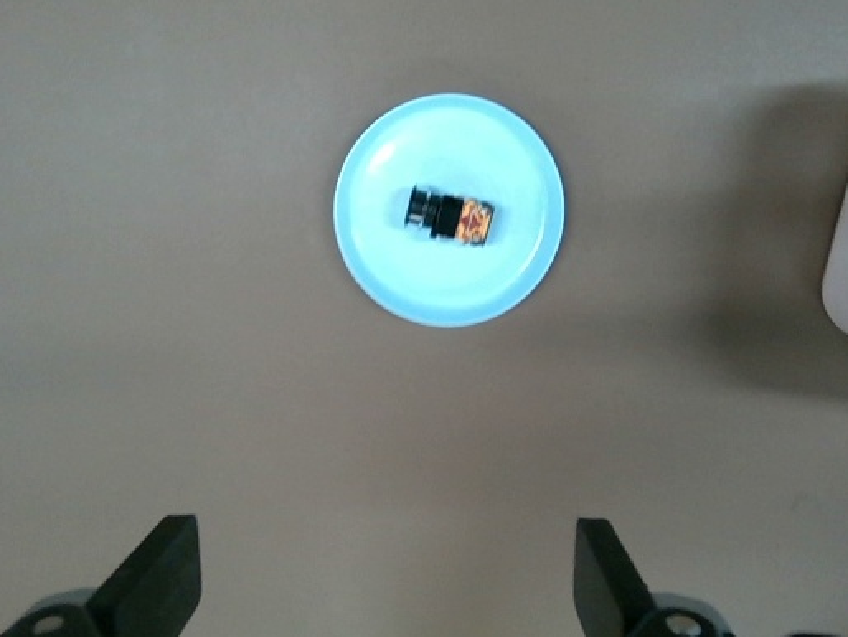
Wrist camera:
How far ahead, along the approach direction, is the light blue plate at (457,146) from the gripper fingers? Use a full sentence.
The along-axis distance from the fingertips to the light blue plate at (457,146) works out to 36.5 centimeters.

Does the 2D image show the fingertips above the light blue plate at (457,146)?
No.

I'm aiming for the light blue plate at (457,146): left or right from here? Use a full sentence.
To bring the tool in line with the light blue plate at (457,146), nudge it right.

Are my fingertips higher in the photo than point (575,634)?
Yes.

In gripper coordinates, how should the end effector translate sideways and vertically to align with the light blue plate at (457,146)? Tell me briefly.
Go 3.4 centimeters right and 16.3 centimeters up.

